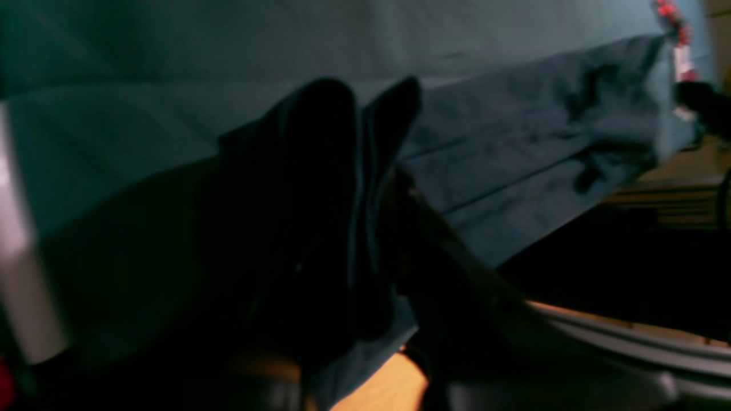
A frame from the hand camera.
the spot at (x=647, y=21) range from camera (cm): 44.2
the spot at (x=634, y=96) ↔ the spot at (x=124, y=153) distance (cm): 50.8
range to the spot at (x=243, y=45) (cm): 16.2
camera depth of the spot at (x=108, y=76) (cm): 13.4
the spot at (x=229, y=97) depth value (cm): 15.9
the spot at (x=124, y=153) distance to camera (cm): 13.8
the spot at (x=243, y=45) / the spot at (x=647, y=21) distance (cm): 57.6
